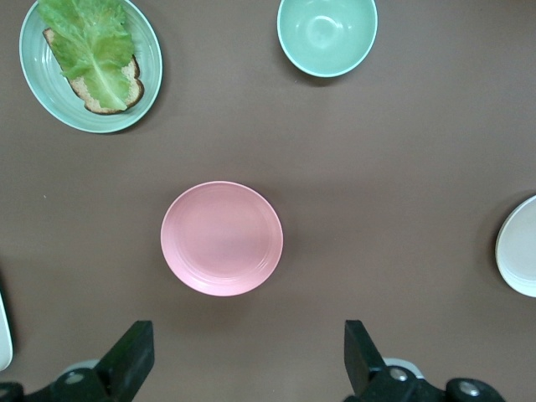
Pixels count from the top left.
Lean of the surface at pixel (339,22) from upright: 73°
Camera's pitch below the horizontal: 77°
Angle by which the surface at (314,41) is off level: 6°
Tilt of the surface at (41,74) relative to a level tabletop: 22°
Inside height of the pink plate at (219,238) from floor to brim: 2.1cm
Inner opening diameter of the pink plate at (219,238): 18.7cm
